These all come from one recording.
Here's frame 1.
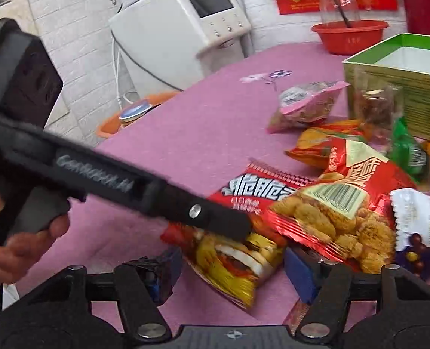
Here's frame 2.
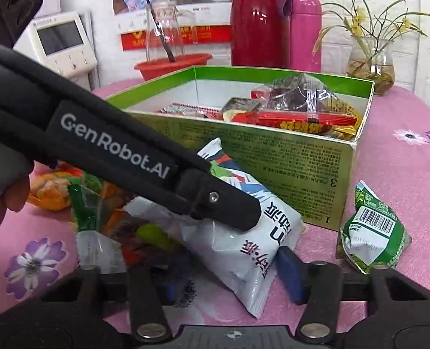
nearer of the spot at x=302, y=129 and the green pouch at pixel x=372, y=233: The green pouch at pixel x=372, y=233
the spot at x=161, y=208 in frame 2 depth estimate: 14.4 centimetres
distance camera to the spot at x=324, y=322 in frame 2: 5.4 centimetres
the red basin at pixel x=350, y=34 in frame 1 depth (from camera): 46.6 centimetres
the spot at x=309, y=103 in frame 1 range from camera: 24.5 centimetres
